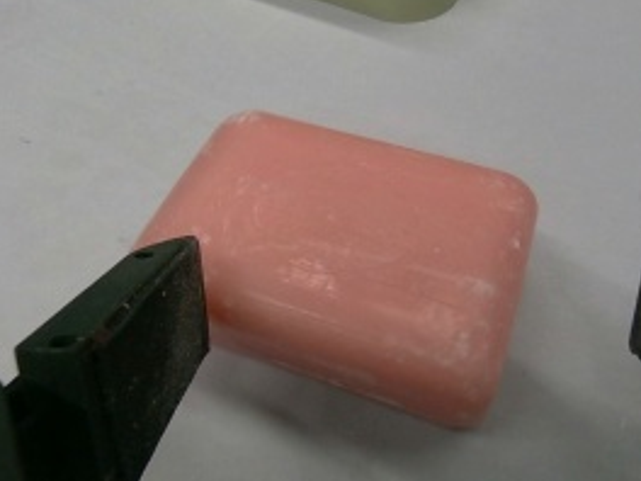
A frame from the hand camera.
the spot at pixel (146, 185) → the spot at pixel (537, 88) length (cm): 12
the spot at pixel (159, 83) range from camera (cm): 18
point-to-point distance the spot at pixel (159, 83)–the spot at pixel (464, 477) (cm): 15
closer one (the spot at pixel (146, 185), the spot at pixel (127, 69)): spot at pixel (146, 185)
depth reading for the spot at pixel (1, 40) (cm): 20
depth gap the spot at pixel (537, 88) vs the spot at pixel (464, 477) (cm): 6
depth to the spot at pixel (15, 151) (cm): 17
